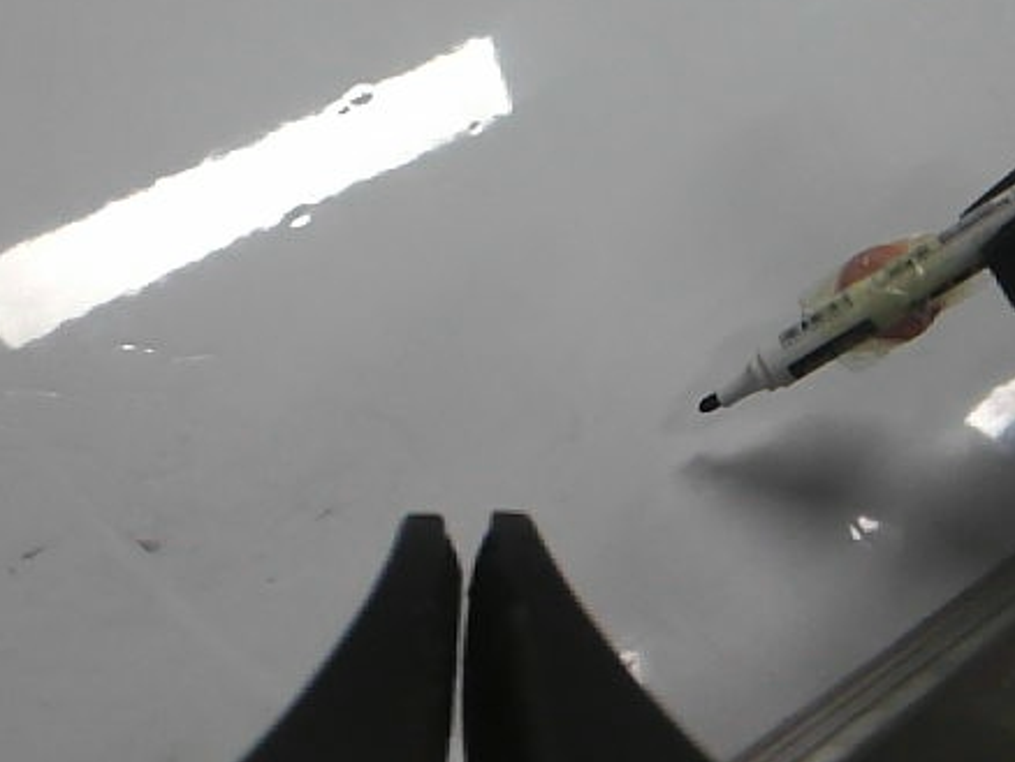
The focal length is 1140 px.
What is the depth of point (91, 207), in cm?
35.6
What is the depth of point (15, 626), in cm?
30.3
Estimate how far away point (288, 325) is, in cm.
35.5
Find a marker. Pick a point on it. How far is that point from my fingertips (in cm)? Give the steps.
Where the fingertips would meet: pixel (461, 595), depth ~ 11.6 cm
Marker: pixel (904, 288), depth ~ 31.6 cm
Ahead = object depth - fingertip depth = 31.6 - 11.6 = 20.0 cm
Right of the fingertips ~ 12.2 cm
Down from the fingertips ~ -2.8 cm
Total distance = sqrt(ahead**2 + right**2 + down**2) = sqrt(20.0**2 + 12.2**2 + (-2.8)**2) = 23.6 cm
